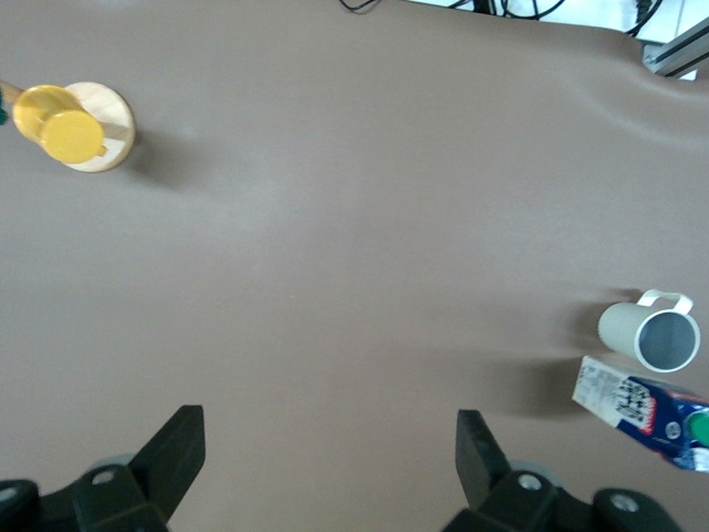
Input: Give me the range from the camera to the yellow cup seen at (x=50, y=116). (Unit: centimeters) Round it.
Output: 49 centimeters
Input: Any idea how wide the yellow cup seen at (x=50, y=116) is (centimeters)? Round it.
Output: 6 centimeters
